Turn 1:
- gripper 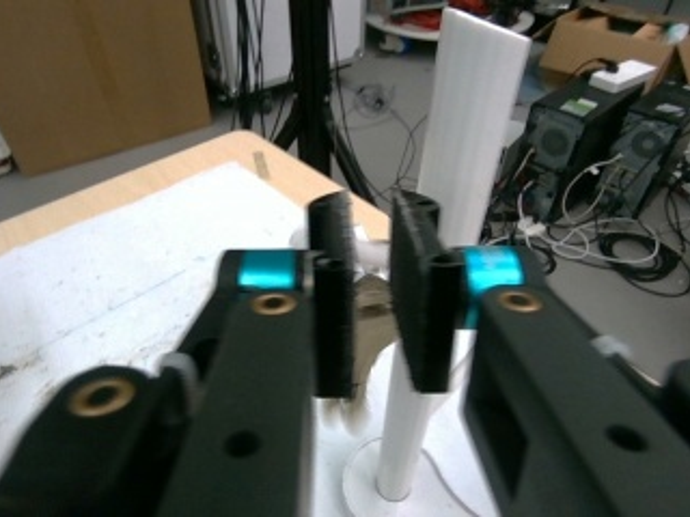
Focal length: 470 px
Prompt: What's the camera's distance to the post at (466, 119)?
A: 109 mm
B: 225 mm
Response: A

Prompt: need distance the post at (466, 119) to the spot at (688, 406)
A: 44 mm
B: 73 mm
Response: B

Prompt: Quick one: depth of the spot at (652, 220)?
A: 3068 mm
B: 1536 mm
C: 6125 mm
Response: B

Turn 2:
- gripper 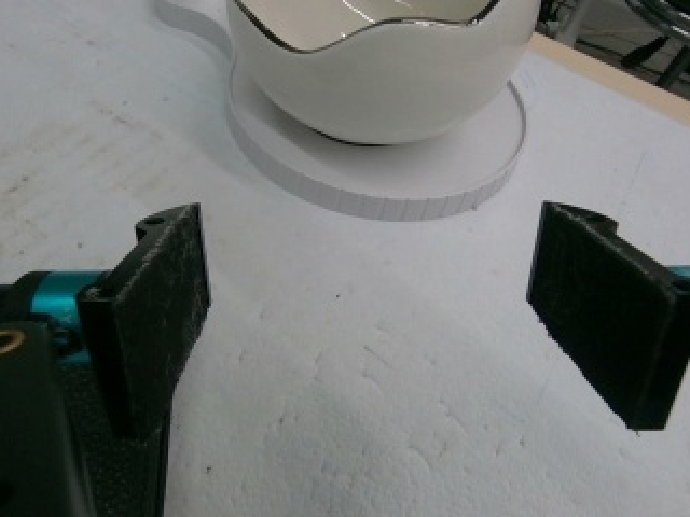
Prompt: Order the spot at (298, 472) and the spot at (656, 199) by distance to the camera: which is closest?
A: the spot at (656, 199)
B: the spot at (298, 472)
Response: B

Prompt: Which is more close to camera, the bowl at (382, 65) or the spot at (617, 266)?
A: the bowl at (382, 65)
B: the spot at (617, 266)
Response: B

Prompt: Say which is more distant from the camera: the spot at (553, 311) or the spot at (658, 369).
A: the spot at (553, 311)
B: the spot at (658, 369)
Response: A

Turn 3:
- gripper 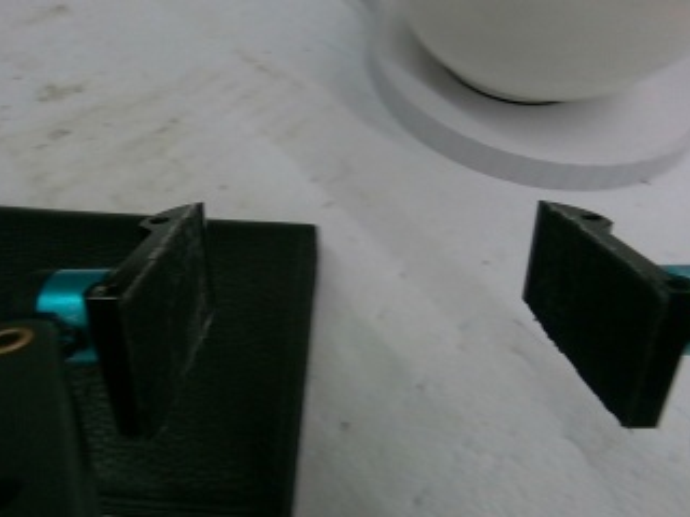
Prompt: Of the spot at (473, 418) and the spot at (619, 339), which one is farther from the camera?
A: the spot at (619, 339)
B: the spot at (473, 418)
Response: B

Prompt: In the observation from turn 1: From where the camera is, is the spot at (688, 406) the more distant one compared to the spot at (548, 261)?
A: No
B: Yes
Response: A

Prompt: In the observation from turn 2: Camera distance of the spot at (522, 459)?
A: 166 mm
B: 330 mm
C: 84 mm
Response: A

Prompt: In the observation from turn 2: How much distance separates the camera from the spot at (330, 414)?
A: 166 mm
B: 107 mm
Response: A

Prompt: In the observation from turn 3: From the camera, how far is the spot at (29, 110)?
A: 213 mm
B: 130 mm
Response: A

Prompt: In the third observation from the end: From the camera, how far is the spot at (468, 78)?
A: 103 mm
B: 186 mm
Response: A

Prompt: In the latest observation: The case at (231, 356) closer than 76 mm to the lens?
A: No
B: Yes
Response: A

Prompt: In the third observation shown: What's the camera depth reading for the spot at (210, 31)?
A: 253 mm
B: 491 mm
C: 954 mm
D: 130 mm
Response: A

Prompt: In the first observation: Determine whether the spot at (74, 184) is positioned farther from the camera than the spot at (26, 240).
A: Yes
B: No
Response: A

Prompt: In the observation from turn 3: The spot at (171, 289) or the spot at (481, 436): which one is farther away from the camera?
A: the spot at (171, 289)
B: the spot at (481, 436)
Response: B

